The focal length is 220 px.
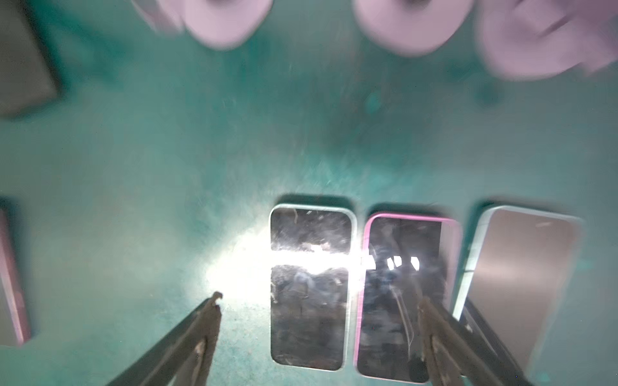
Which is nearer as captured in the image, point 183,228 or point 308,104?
point 308,104

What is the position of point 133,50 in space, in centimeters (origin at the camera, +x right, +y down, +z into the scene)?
(-15.2, -10.3, 17.6)

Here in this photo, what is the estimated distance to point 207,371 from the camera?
0.283 ft

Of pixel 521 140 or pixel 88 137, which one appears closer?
pixel 521 140

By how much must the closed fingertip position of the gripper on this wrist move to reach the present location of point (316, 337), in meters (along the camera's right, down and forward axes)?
(-0.002, 0.083, 0.109)

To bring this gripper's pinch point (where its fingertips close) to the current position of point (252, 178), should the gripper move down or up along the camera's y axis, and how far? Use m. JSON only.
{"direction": "up", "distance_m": 0.057}

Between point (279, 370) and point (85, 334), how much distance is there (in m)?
0.20

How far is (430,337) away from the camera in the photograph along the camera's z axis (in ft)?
0.28

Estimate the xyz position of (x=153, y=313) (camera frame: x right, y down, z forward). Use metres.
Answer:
(-0.165, 0.118, 0.213)

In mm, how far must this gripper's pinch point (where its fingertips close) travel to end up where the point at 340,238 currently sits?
95

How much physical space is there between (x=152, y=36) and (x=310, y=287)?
0.774 ft

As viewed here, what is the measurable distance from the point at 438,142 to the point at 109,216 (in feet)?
0.97

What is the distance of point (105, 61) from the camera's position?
7.03 inches

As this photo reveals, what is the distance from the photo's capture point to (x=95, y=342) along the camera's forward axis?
22.3cm

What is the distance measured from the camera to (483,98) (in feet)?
0.53

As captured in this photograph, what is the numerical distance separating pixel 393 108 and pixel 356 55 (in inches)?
1.84

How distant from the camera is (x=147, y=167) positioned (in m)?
0.19

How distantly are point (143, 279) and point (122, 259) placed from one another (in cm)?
2.6

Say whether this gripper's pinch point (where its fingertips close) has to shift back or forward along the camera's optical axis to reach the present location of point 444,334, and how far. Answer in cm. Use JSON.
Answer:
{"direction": "back", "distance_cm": 1.8}

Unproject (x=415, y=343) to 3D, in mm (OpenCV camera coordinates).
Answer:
(83, 130, 190)

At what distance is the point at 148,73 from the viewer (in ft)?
0.58

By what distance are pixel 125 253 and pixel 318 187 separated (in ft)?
0.64

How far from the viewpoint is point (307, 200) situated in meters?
0.18

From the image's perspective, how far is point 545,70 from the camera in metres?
0.16

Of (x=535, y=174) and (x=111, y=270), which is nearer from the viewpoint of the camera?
(x=535, y=174)
